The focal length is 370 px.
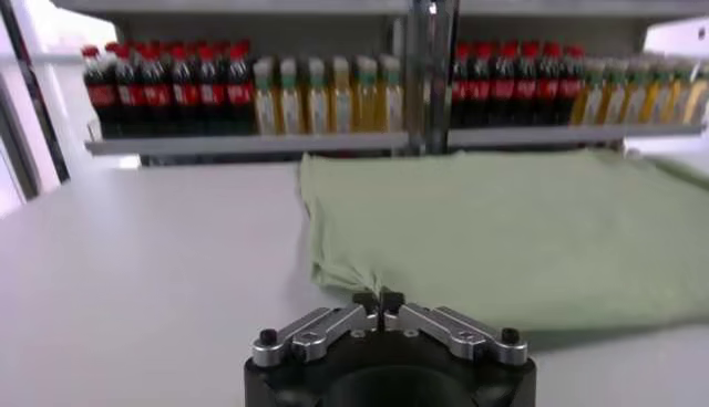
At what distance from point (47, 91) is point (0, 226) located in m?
1.584

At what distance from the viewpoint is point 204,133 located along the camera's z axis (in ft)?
3.336

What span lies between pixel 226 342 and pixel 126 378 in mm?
60

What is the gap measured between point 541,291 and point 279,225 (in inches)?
10.26

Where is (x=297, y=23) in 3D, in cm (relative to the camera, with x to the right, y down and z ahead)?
(-19.6, -63.7, 124.8)

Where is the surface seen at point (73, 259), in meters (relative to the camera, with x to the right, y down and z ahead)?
(-0.262, 0.047, 0.338)

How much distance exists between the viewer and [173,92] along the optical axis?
97.4 cm

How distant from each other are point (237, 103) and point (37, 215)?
65.0 centimetres

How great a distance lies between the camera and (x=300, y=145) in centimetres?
103.6

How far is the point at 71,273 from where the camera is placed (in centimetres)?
31.6

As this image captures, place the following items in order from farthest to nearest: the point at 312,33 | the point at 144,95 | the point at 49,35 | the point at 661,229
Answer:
the point at 49,35 → the point at 312,33 → the point at 144,95 → the point at 661,229

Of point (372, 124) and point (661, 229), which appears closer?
point (661, 229)

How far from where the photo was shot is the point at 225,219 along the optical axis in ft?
1.348

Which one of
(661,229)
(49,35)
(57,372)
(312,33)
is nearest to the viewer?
(57,372)

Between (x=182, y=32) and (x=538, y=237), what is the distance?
130.7 centimetres

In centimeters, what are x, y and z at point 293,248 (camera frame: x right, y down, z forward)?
(-6.0, 3.8, 35.9)

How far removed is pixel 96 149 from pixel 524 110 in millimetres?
1227

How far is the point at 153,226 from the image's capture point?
1.300ft

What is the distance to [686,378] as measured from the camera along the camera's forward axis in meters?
0.227

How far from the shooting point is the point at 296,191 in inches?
19.05

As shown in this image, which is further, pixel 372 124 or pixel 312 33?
pixel 312 33

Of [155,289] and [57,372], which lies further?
[155,289]

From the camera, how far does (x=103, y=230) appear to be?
0.387 meters
